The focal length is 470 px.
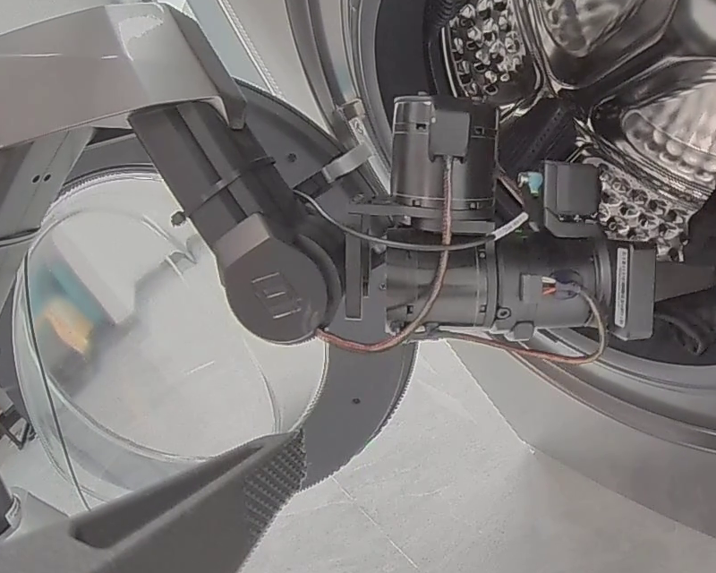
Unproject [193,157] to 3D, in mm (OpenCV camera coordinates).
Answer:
(-82, -60, 227)

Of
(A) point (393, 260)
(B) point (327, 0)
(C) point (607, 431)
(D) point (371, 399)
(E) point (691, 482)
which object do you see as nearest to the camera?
(A) point (393, 260)

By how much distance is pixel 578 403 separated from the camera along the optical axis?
382 mm

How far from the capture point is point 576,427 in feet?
1.43

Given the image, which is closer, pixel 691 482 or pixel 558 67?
pixel 691 482

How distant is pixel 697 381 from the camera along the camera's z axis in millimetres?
230

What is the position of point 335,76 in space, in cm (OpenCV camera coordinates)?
(-2.4, -15.9, 34.3)

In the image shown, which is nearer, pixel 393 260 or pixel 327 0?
pixel 393 260

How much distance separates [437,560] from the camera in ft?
1.99

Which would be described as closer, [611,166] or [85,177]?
[85,177]

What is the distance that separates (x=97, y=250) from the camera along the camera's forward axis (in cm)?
38.1

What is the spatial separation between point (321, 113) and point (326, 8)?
10.6cm

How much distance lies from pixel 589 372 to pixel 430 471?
1.498 feet

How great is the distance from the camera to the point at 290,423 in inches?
18.34

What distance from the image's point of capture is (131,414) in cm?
47.4

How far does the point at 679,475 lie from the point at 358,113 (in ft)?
1.36

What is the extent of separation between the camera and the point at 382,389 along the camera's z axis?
460 mm

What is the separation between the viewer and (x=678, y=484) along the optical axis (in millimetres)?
347

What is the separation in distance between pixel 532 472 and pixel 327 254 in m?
0.54

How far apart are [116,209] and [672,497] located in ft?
1.85

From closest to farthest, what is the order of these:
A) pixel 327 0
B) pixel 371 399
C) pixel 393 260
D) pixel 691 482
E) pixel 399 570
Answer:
pixel 393 260, pixel 327 0, pixel 691 482, pixel 371 399, pixel 399 570

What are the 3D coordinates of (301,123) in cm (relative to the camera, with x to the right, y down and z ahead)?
(-4.9, -12.6, 36.0)

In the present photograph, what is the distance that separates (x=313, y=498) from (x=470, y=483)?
321mm
